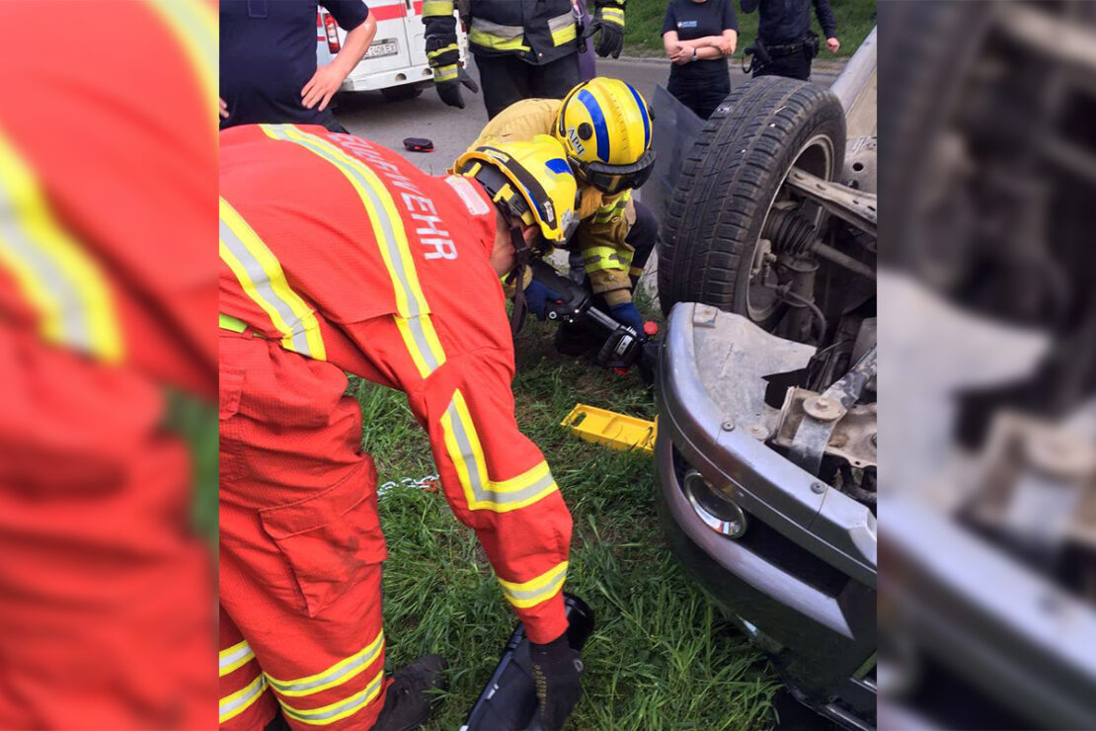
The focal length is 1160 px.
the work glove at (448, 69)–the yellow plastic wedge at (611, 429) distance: 1.7 m.
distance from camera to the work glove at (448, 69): 4.2 m.
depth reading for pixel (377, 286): 2.0 m.
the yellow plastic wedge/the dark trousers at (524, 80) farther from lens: The dark trousers.
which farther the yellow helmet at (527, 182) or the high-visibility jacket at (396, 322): The yellow helmet.
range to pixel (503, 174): 2.6 m.
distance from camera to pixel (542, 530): 2.1 m.
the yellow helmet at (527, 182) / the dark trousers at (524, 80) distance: 1.8 m.
